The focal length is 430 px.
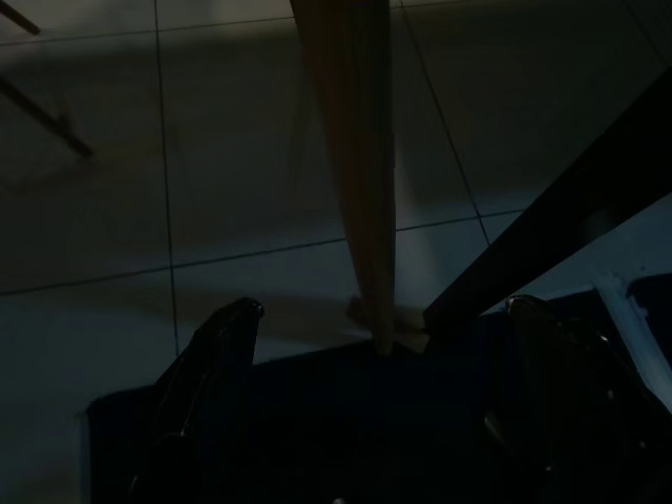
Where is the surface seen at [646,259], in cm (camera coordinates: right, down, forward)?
(57.6, 0.6, 79.5)

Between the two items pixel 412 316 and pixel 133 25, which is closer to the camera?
pixel 412 316

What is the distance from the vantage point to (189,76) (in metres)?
0.89

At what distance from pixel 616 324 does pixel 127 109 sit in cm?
103.1

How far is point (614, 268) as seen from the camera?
785mm

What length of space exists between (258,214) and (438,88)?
48.1 cm

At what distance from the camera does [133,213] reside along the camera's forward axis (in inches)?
30.95

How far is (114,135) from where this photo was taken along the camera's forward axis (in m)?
0.84

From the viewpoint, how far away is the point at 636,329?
74.3cm

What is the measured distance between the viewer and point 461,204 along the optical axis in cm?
82.2

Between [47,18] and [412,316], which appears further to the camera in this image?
[47,18]

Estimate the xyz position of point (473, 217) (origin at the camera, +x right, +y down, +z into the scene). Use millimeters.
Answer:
(252, -74, 814)

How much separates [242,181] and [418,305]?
40.9 centimetres

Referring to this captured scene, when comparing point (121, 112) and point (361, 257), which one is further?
point (121, 112)

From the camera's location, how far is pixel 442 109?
89.4 cm

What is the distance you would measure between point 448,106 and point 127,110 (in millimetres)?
674

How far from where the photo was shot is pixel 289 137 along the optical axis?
0.85 metres

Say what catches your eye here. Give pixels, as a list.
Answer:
- pale table leg (357, 158)
